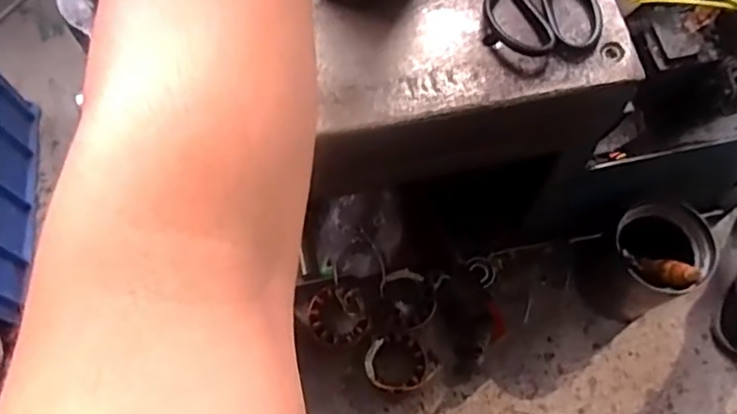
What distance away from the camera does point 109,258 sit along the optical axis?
0.164 metres

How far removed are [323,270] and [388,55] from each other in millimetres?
418

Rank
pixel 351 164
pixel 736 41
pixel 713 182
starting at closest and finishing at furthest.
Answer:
pixel 736 41 → pixel 351 164 → pixel 713 182

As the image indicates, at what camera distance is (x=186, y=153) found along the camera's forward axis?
0.576ft

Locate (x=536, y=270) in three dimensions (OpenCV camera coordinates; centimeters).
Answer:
(25.1, 9.5, 90.9)

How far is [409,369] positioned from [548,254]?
27.5 cm

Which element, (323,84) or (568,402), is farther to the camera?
(568,402)

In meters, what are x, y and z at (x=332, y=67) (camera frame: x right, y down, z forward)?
(-0.031, -0.119, 0.519)

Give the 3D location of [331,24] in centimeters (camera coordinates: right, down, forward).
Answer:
(-3.2, -15.9, 53.2)

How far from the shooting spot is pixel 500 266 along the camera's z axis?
2.913 ft

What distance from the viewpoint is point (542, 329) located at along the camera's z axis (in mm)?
869

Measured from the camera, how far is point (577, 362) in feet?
2.781

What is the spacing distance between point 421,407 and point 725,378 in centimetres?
41.9

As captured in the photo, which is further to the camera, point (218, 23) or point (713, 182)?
point (713, 182)

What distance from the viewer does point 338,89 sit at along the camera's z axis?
0.509 m

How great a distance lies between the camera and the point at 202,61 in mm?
188

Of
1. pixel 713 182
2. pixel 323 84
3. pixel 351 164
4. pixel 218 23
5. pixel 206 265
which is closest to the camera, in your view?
pixel 206 265

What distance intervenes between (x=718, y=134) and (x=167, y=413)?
2.397ft

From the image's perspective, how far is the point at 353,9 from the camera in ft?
1.725

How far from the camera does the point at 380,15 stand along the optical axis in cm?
52.6

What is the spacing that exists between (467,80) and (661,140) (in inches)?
14.79

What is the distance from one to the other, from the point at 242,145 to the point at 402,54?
36.2 cm

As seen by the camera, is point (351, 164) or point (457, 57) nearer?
point (457, 57)
